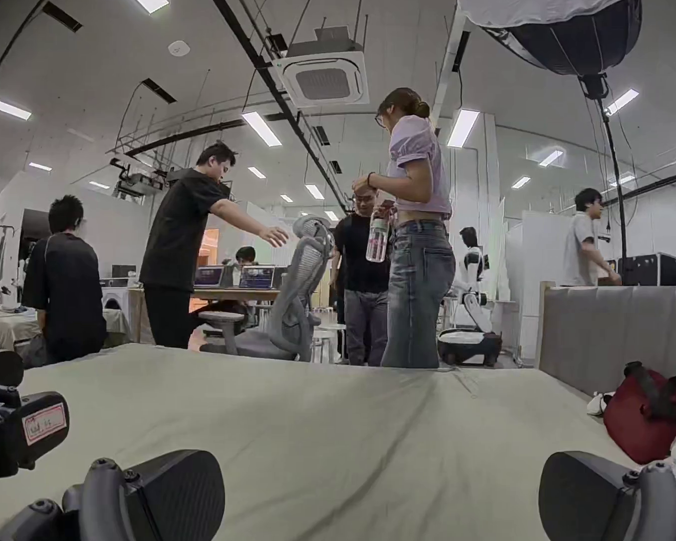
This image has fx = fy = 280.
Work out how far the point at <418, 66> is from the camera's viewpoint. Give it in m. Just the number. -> 4.097
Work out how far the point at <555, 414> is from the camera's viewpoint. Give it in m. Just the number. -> 0.509
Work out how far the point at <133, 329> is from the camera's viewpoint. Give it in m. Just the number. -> 2.191
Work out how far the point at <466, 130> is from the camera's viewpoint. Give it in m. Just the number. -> 3.900
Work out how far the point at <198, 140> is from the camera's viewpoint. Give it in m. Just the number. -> 6.361
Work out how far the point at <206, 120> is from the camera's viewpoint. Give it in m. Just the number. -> 5.314
